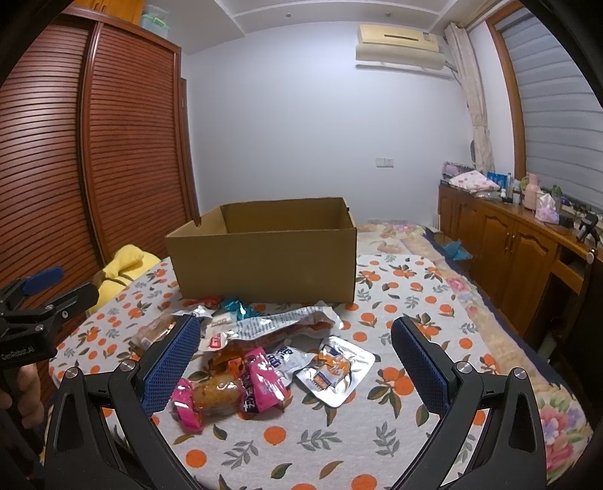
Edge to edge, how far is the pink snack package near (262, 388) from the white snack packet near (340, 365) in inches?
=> ~0.9 inches
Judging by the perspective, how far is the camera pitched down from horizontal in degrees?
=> ~22 degrees
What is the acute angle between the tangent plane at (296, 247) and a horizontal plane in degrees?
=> ~89 degrees
